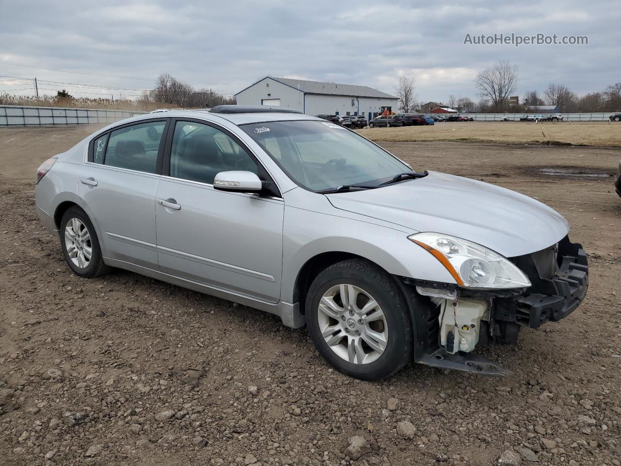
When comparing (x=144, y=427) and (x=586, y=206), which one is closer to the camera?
(x=144, y=427)

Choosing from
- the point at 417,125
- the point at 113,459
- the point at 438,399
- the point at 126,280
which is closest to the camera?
the point at 113,459

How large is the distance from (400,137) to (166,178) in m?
28.7

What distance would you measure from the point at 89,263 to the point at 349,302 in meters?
3.05

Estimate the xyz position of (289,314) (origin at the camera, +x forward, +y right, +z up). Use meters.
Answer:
(3.59, -0.14, -0.57)

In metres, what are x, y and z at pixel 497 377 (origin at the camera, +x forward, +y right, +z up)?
(3.40, 1.23, -0.96)

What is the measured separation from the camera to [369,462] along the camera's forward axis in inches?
102

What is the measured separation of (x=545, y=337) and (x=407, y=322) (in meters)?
1.56

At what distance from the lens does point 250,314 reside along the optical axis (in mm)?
4391

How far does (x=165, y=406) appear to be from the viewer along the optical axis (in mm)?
3068

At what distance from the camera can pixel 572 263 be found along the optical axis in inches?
137

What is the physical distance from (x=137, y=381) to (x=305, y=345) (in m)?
1.20

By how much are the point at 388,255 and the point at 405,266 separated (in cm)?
12

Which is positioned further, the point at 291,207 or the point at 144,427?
the point at 291,207

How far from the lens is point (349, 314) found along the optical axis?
3.25 meters

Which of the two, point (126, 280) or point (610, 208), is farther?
point (610, 208)

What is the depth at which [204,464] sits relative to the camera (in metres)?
2.58

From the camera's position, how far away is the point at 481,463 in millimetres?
2570

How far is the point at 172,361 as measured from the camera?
3.60 meters

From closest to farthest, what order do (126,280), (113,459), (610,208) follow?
(113,459) < (126,280) < (610,208)

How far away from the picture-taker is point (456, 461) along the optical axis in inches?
102

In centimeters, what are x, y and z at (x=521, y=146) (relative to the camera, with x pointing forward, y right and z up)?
(2238, 920, 375)

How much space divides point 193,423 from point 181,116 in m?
2.53
